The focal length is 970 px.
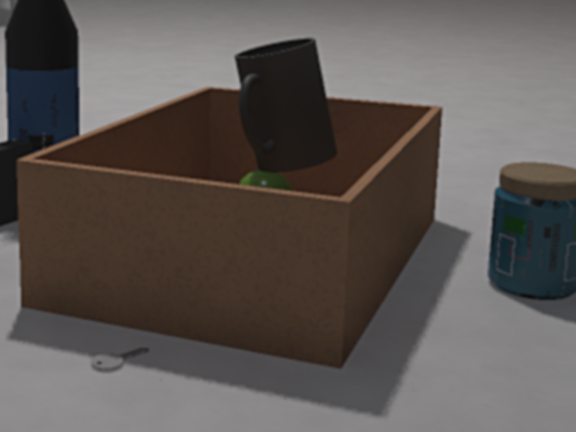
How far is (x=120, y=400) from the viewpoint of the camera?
62.5 centimetres

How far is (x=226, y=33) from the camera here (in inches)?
103.21

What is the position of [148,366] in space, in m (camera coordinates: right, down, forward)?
(-0.097, 0.104, 0.673)

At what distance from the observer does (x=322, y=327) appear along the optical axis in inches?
26.83

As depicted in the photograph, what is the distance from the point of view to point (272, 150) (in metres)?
0.910

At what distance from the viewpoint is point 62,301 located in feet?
2.443

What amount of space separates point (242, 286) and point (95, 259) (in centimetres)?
11.9

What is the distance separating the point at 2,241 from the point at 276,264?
34.6 cm

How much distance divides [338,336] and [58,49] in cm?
45.4

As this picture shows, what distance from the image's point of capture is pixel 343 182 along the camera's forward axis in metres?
1.044

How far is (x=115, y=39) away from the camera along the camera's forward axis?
2430mm

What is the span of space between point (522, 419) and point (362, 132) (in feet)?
1.474

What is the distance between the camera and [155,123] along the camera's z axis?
3.072ft

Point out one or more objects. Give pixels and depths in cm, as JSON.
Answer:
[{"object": "mug", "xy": [285, 105], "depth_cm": 90.0}, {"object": "key", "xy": [114, 360], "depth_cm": 67.2}]

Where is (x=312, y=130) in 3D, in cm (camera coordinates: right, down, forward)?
(2.3, -8.0, 91.3)
